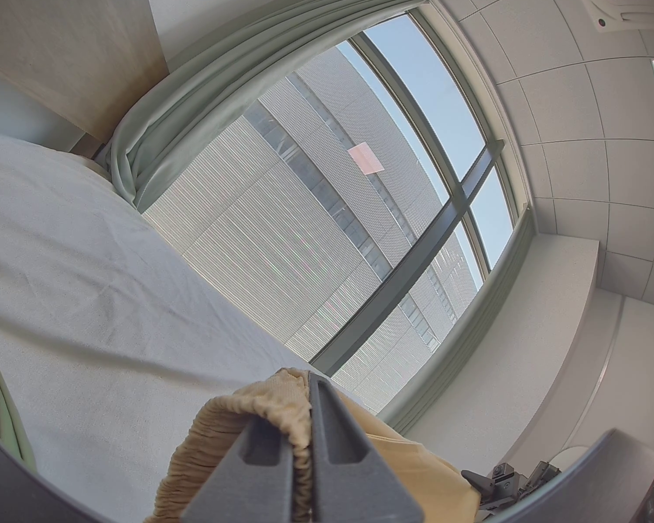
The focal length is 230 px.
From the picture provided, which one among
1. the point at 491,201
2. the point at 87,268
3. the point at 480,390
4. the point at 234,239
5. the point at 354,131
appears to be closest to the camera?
the point at 87,268

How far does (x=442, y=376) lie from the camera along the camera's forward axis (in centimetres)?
168.3

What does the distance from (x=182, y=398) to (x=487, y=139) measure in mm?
2861

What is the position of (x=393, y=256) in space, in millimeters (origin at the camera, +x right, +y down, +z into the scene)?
(453, -32, 1537)

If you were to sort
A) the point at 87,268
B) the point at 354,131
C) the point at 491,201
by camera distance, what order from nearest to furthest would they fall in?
the point at 87,268
the point at 354,131
the point at 491,201

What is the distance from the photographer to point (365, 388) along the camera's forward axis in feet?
5.01

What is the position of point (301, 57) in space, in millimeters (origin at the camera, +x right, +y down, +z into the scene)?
(-87, -961, 833)

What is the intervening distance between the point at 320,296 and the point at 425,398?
4.234 ft

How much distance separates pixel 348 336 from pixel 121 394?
4.319 ft

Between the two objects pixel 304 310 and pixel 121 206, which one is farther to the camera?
pixel 304 310

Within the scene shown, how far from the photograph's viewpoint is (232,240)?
103.4cm

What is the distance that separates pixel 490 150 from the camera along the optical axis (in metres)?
1.82

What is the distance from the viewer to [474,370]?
174.7 centimetres

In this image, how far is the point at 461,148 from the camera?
5.629ft

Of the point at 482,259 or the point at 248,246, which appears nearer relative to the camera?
the point at 248,246

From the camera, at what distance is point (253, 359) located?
24.41 inches

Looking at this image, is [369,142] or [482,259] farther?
[482,259]

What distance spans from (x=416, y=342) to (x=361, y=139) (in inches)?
58.86

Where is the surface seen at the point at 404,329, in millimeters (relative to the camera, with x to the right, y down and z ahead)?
(564, 484, 1583)

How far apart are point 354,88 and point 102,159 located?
4.529 ft

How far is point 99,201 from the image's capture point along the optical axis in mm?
442

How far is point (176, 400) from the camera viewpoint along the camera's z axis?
24.7 cm

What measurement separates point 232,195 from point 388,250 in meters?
1.02
